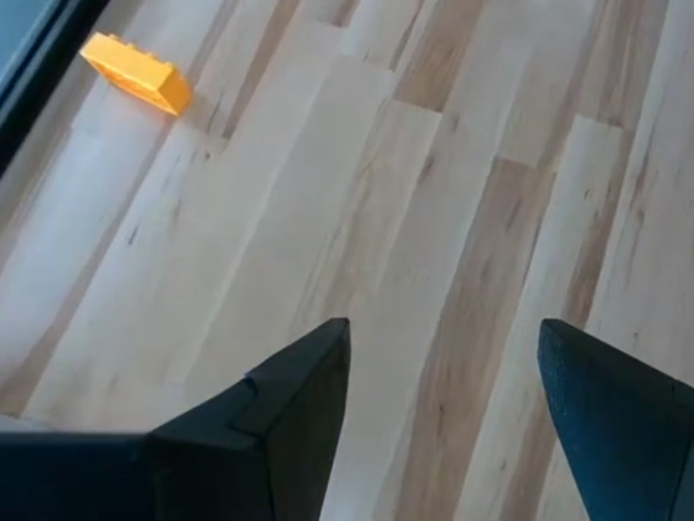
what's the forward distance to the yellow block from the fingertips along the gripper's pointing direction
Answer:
24.0 centimeters
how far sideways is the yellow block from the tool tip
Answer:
left by 19.4 centimeters
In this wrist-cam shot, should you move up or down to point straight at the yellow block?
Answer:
up
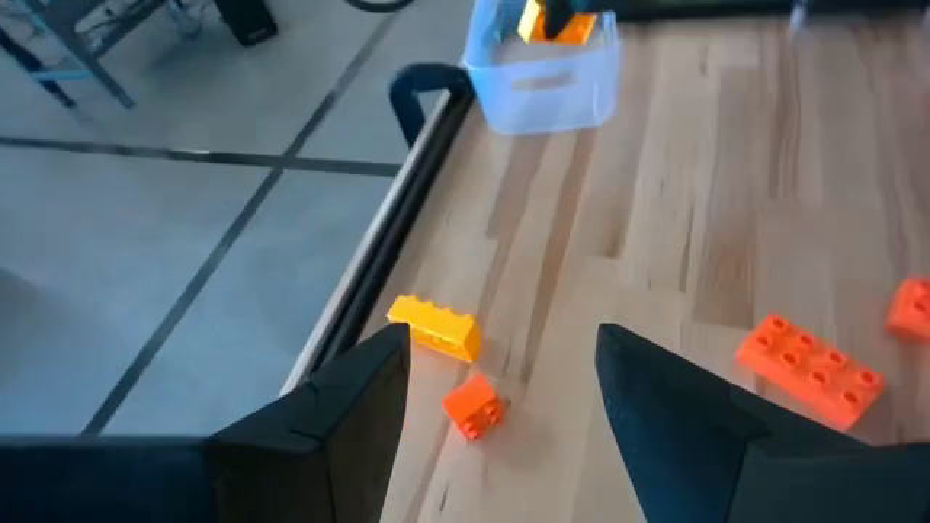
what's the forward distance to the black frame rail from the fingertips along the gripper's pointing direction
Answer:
26.7 centimeters
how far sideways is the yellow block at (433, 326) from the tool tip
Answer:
left by 3.5 centimeters
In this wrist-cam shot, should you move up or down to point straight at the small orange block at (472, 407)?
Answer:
down
